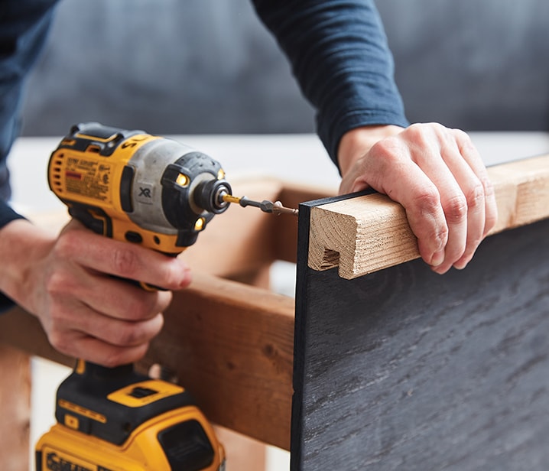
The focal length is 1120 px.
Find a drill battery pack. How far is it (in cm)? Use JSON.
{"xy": [127, 426], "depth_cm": 74.2}
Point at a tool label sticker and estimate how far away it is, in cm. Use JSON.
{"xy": [89, 178], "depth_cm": 74.8}
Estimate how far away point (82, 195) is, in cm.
75.6
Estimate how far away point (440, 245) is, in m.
0.64
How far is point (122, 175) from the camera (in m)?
0.73
